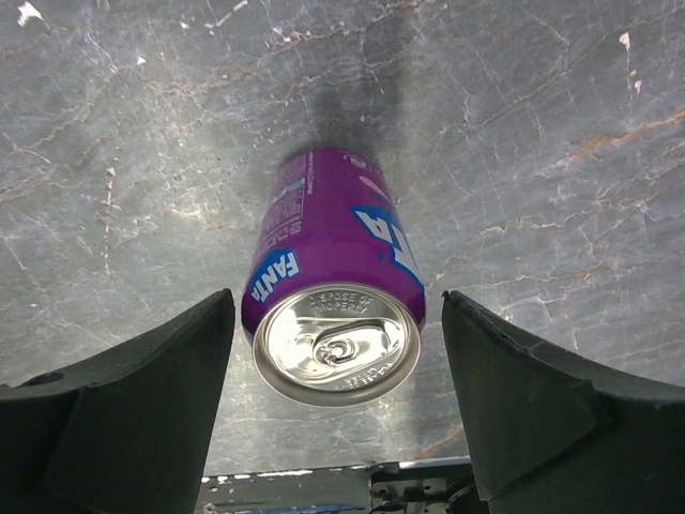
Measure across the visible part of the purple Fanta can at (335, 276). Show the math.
True span ≈ 5.8 cm
Edge pixels: (242, 308), (410, 252)
Span in pixels = √((410 - 242)² + (308 - 252)²) = 177 px
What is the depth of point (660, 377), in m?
0.325
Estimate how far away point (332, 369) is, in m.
0.140
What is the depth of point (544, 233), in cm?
24.9
